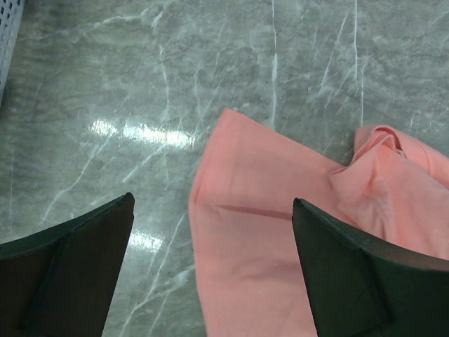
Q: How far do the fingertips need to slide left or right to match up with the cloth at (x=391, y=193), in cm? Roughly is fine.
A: For the cloth: 18 cm to the right.
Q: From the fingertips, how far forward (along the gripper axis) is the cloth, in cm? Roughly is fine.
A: 8 cm.
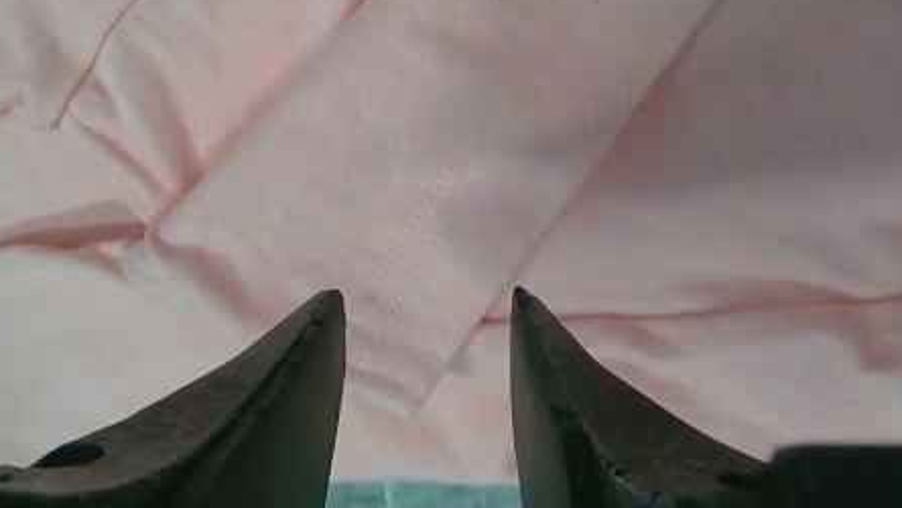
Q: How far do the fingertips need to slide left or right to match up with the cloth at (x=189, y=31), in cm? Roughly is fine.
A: For the cloth at (x=189, y=31): 6 cm to the left.
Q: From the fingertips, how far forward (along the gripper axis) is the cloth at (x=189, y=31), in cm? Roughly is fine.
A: 8 cm.
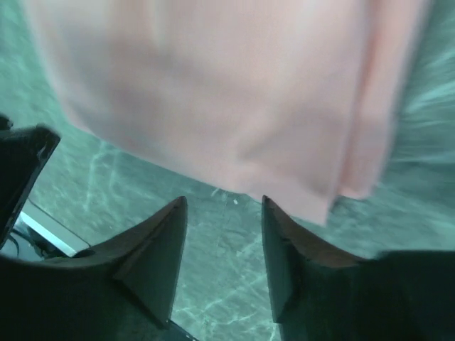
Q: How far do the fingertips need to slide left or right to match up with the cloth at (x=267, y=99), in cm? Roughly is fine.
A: For the cloth: 2 cm to the right.
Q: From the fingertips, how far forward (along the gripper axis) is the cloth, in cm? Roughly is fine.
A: 4 cm.
